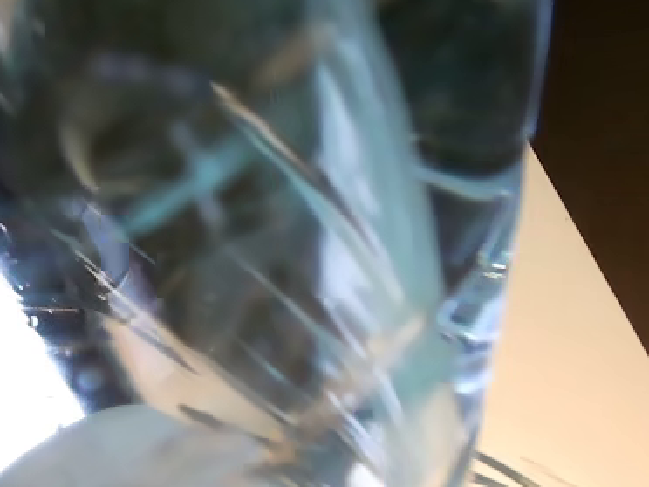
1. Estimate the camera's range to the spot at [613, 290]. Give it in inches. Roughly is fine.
Roughly 9 inches from the viewpoint.
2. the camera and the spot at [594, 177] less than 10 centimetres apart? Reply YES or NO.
NO
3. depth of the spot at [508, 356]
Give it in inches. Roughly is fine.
The camera is 10 inches from the spot at [508, 356].
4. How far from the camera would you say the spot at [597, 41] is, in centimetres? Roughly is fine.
About 19 centimetres from the camera.
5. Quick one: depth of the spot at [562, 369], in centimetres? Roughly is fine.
Roughly 25 centimetres.
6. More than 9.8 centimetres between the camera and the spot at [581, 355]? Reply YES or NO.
YES
